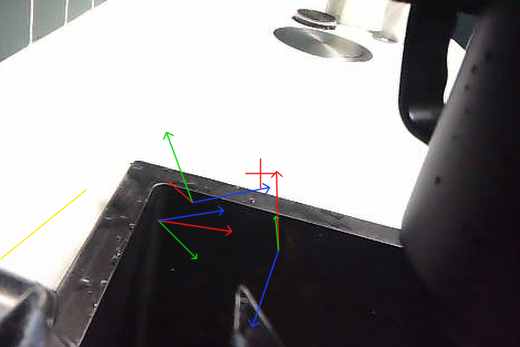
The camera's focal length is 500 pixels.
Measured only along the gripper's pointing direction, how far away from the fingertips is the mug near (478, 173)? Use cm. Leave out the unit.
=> 2.2
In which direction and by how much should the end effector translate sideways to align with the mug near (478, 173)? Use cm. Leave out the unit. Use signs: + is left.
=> -7.0
